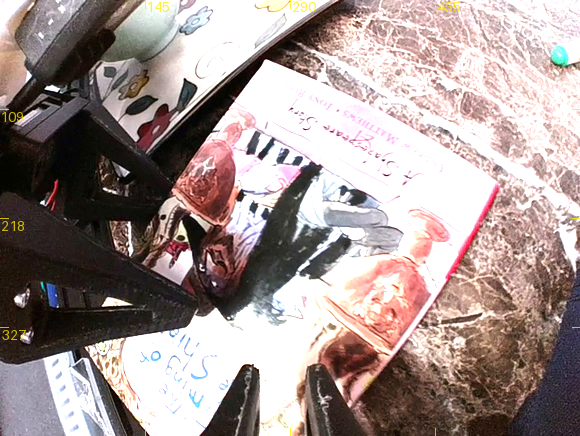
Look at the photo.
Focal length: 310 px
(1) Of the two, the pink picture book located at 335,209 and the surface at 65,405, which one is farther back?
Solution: surface at 65,405
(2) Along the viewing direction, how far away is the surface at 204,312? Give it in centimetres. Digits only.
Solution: 13.5
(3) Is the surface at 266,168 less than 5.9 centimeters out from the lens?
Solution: No
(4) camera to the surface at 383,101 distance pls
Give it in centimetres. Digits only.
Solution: 14.5
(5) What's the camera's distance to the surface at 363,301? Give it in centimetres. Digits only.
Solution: 11.4
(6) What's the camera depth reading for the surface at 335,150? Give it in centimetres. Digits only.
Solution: 13.3
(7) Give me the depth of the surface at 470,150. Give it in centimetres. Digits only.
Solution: 12.0
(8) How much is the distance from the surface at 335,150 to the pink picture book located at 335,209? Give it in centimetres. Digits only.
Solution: 2.7
